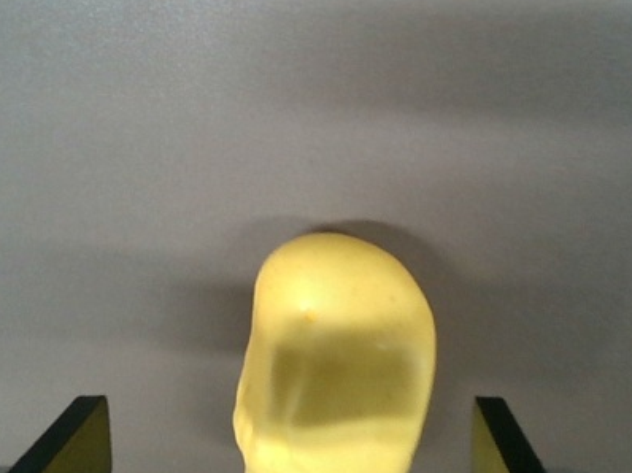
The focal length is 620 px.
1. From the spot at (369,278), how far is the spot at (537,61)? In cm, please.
7.7cm.
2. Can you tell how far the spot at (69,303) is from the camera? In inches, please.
8.3in.
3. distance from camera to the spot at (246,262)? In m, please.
0.198m.
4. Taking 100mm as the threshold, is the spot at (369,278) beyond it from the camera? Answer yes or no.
Yes.
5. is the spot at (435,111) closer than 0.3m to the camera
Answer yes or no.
Yes.
